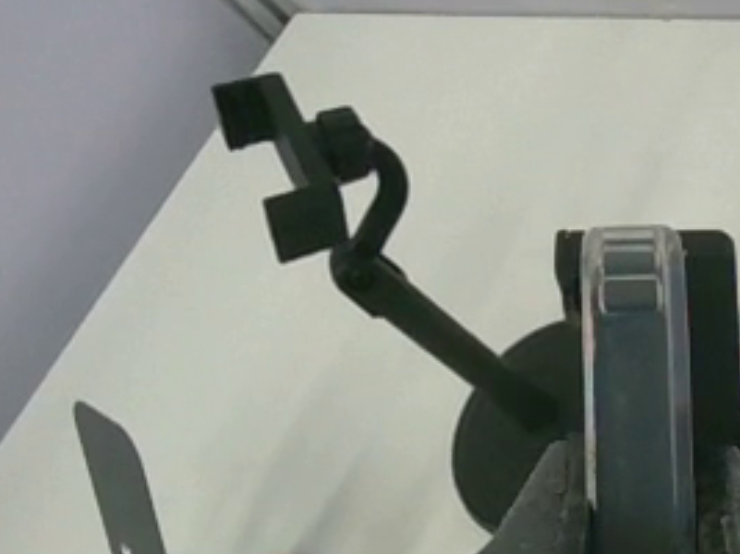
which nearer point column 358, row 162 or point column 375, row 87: point column 358, row 162
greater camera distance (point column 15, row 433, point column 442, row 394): point column 15, row 433
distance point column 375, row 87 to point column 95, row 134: 9 in
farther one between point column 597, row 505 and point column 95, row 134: point column 95, row 134
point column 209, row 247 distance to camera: 34 in
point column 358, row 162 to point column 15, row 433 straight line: 21 in
